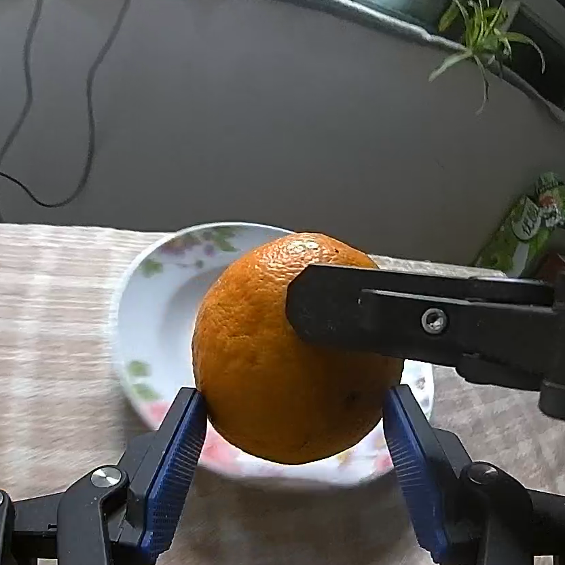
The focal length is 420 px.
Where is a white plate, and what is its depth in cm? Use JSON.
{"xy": [155, 299], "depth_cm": 21.6}
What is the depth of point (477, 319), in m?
0.07
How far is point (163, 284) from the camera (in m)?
0.23
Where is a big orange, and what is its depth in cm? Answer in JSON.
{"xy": [288, 401], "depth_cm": 10.8}
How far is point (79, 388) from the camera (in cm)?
18.6
